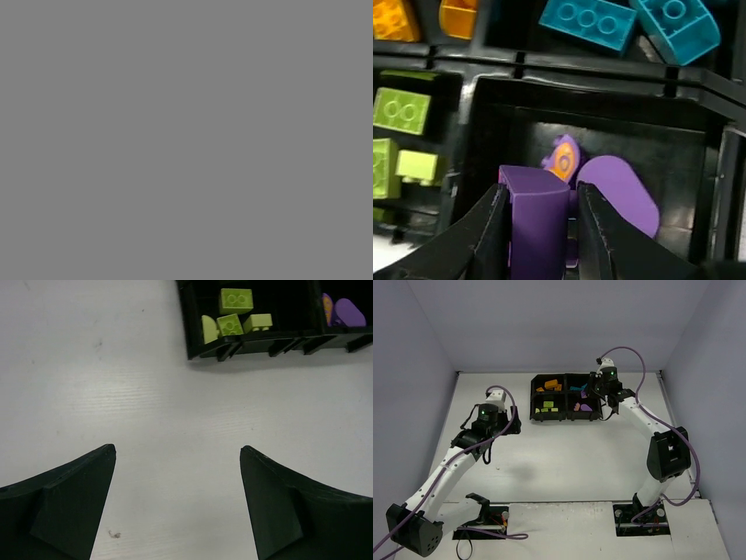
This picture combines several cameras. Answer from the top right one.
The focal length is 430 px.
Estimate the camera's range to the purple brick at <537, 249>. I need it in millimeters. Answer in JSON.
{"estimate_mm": 122}
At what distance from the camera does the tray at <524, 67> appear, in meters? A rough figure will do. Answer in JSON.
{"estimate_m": 0.26}
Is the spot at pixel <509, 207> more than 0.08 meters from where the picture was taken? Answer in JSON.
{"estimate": true}
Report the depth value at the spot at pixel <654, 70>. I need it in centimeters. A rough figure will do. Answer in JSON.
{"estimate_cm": 24}
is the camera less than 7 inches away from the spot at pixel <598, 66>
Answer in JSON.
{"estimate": false}
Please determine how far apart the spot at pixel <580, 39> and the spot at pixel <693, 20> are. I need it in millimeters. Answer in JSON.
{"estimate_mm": 79}
